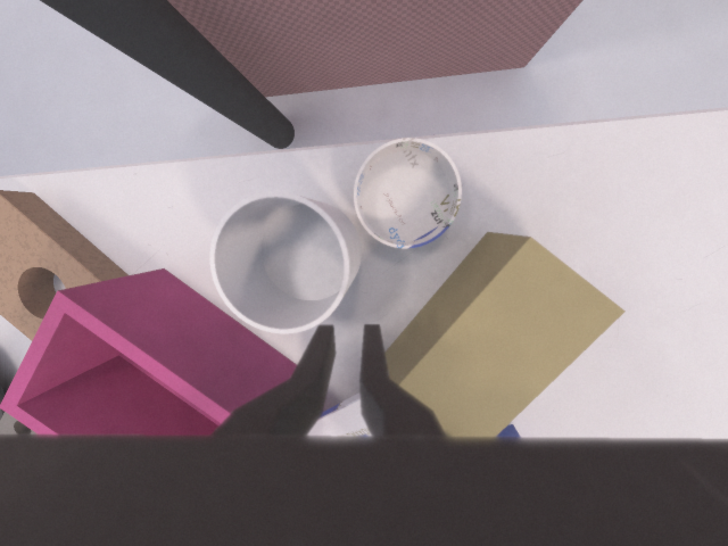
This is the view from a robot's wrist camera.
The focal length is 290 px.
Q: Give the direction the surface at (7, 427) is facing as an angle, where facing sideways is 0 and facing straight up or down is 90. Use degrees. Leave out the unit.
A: 90
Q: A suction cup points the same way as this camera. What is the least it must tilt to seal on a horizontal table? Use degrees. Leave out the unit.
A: 12
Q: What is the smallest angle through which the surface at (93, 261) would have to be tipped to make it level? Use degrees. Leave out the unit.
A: 90
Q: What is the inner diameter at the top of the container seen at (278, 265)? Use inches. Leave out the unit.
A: 2.2
